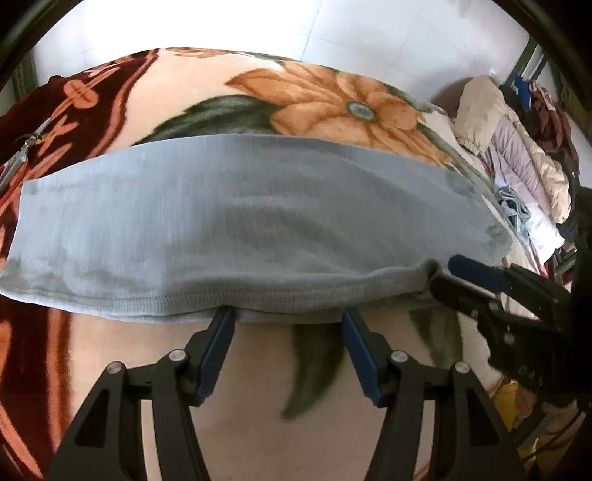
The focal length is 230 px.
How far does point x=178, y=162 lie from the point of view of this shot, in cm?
It's roughly 17.6 cm from the lens.
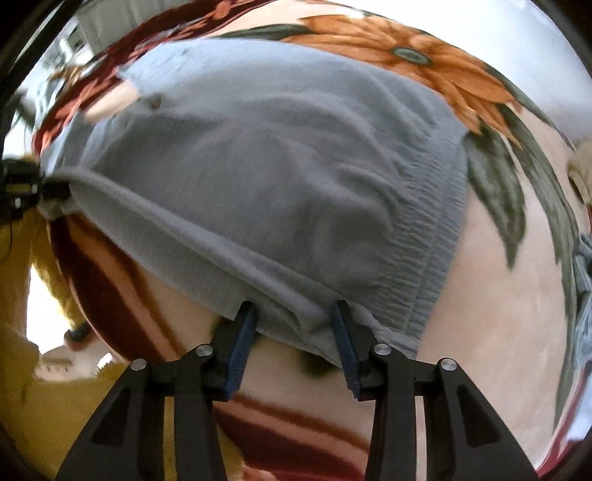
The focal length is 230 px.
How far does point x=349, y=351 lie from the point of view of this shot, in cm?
It's roughly 7.9 cm from the lens.
